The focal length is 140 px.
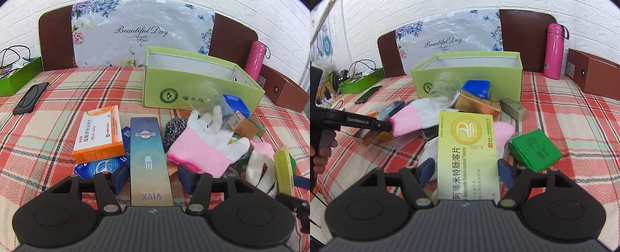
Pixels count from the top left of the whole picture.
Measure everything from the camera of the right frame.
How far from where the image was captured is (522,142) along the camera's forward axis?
0.627ft

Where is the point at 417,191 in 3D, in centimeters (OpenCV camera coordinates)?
(-2.4, 3.3, 6.4)

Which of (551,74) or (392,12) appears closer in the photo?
(551,74)

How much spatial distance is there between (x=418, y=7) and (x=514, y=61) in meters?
0.489

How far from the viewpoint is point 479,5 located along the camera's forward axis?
40.5 centimetres

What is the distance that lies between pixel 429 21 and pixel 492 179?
0.617 metres

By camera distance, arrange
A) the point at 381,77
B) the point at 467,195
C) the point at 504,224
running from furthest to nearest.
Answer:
the point at 381,77 > the point at 467,195 > the point at 504,224

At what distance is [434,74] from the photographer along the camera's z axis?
332mm

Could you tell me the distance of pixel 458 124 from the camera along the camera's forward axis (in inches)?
5.69

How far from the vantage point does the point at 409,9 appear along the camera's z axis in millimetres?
466

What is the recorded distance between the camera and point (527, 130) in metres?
0.248

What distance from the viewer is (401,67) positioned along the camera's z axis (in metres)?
0.651

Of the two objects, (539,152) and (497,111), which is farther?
(497,111)

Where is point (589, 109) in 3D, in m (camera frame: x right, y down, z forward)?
(0.312, -0.040, 0.263)

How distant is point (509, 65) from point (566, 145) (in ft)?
0.989

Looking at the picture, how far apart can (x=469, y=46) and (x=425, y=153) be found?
1.545ft

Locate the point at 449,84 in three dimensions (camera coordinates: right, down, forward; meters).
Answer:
(-0.036, -0.096, 0.328)

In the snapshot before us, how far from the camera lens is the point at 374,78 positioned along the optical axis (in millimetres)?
660

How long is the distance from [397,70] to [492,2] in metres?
0.567

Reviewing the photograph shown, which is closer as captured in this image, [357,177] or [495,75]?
[357,177]

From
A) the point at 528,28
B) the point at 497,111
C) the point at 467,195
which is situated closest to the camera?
the point at 467,195

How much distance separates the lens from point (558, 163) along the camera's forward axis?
0.589ft

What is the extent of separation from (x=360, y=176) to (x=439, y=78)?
26.9 centimetres
